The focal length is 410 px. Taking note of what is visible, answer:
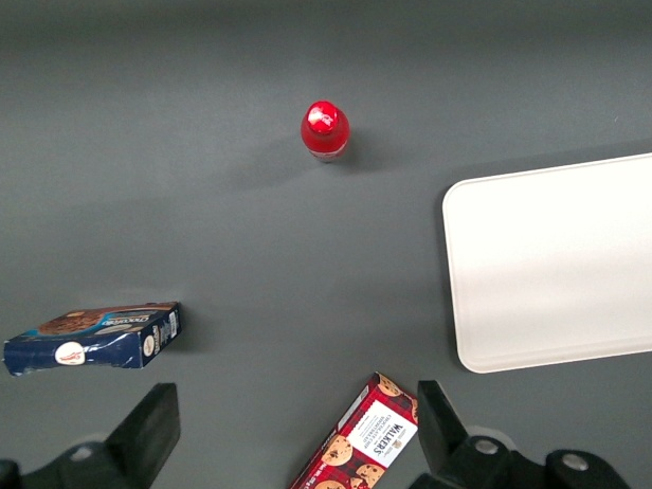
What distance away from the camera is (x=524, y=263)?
0.518 metres

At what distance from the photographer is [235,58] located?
1.657 ft

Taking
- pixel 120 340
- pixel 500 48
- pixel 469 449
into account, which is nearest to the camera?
pixel 469 449

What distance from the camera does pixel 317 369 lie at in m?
0.548

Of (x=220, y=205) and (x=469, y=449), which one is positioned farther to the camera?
(x=220, y=205)

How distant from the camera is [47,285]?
1.748 ft

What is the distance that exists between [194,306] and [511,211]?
1.388 feet

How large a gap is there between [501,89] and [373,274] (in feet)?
0.918

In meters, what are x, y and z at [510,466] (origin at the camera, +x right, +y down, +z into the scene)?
(0.045, 0.054, 0.098)

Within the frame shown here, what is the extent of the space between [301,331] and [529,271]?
304 mm

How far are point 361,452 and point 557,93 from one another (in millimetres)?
509

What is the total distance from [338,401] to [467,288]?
229mm

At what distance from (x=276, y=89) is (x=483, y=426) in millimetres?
511

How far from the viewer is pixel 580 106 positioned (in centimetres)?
50.7

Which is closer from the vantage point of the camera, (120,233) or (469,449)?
(469,449)

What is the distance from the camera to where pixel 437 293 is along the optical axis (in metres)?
0.536

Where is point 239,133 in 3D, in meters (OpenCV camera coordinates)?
(-0.107, -0.137, 0.512)

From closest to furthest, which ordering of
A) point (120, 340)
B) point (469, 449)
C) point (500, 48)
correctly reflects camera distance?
point (469, 449), point (120, 340), point (500, 48)

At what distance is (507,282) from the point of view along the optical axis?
0.519 meters

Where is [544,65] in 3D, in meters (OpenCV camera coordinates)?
(0.268, -0.220, 0.505)

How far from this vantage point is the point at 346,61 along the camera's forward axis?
1.655 feet

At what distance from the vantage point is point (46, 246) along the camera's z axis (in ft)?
1.731

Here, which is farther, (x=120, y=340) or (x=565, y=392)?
(x=565, y=392)
